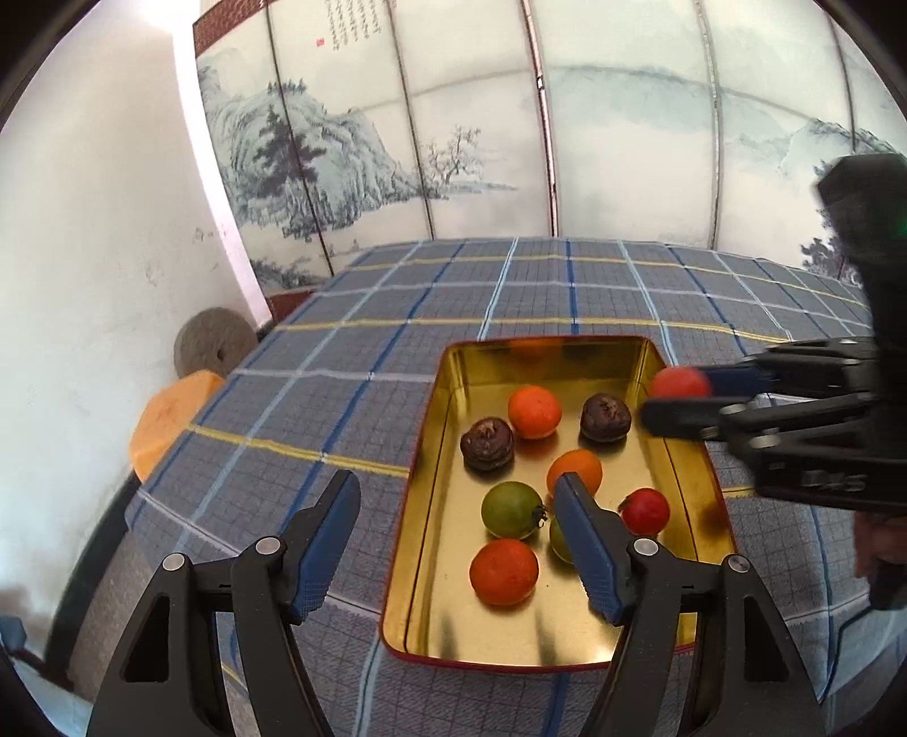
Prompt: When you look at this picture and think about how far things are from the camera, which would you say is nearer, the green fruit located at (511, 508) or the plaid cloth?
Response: green fruit

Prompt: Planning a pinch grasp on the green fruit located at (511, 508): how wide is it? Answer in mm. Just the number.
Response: 35

